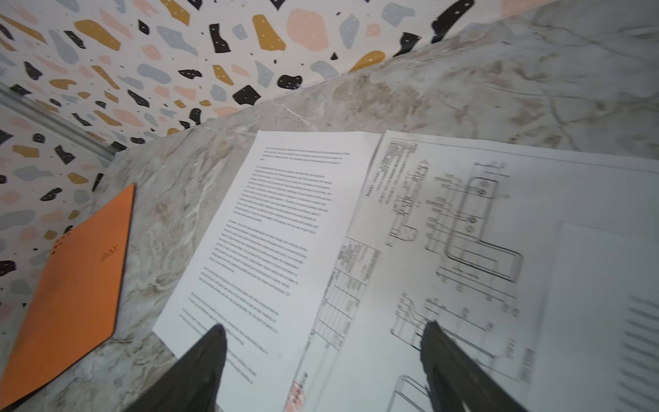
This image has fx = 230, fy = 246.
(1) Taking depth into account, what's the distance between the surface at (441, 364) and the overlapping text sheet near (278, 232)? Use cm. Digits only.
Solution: 21.5
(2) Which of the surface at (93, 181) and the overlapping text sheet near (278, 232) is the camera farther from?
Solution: surface at (93, 181)
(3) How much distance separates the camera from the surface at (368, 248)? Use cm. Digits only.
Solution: 21.4
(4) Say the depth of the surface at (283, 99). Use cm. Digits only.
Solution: 39.0
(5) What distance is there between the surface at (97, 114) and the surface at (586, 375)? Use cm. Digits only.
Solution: 87.1
